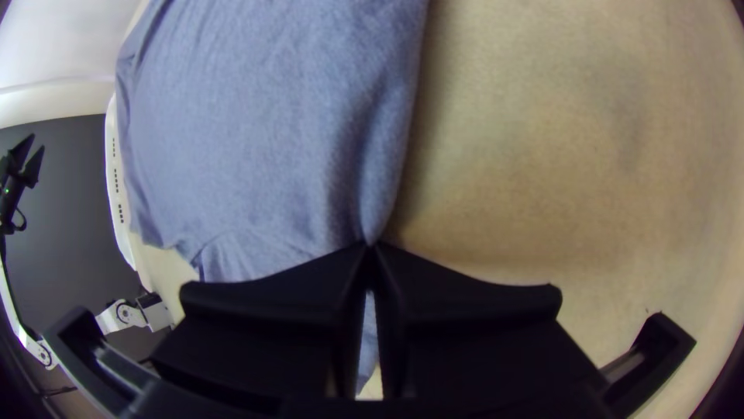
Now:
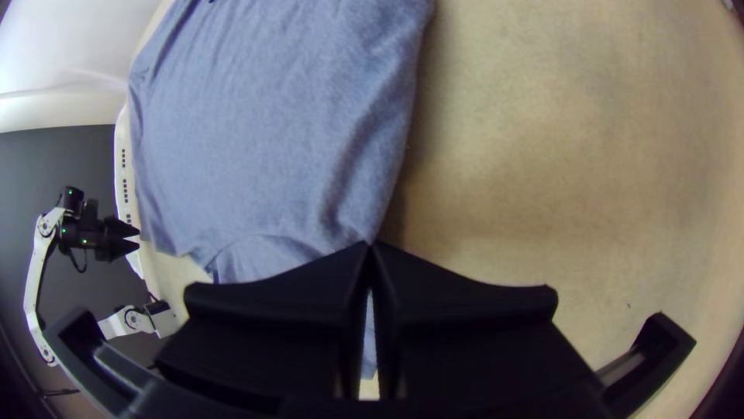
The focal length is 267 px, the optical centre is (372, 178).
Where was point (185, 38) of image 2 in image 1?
[170, 19]
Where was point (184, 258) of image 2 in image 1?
[170, 251]
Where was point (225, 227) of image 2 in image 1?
[209, 219]
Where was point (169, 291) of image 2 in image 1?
[159, 283]
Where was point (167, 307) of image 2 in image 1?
[159, 300]
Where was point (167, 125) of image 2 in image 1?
[152, 111]
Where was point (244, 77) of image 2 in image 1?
[227, 54]
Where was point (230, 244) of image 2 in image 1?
[215, 237]
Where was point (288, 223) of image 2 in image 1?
[279, 218]
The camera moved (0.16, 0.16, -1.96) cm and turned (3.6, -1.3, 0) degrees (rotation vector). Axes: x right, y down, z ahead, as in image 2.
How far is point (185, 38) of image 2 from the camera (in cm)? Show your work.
In image 1: (170, 19)
Lens distortion: too large to triangulate
Estimated depth ≈ 24.0 cm
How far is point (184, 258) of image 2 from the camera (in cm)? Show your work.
In image 1: (170, 251)
Lens distortion: too large to triangulate
Estimated depth ≈ 27.7 cm
